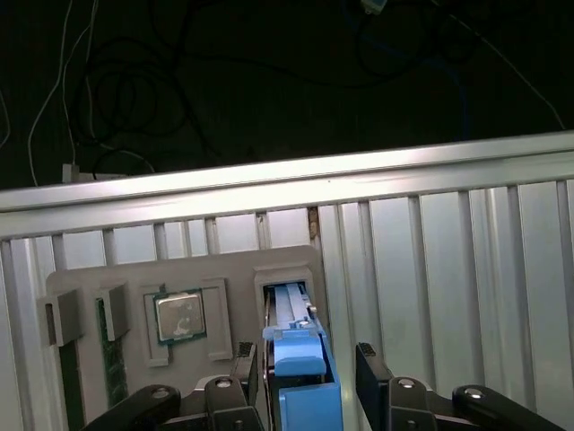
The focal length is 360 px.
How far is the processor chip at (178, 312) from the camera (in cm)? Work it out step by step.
Physical size ≈ 3.5 cm
Opposite edges: (177, 294), (182, 340)
Apparent size = √((182 − 177)² + (340 − 294)²) = 46 px
Distance from the camera = focal length × physical size / apparent size = 360 × 3.5 / 46 = 27.4 cm
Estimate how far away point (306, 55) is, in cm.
109.6
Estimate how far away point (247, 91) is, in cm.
109.4
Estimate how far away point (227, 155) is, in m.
1.097
